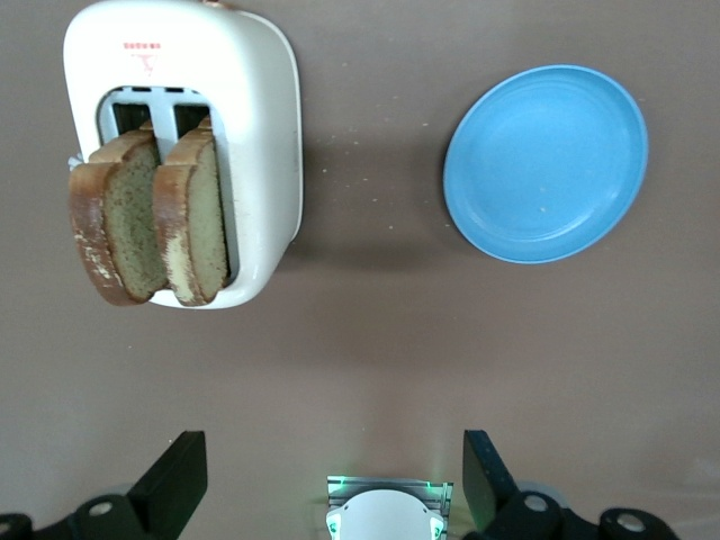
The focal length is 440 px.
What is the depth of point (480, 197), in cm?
46.7
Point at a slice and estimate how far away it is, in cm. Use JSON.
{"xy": [110, 186], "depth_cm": 25.6}
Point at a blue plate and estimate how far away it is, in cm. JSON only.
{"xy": [546, 162], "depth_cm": 45.0}
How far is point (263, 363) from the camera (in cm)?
58.4
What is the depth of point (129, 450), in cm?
66.8
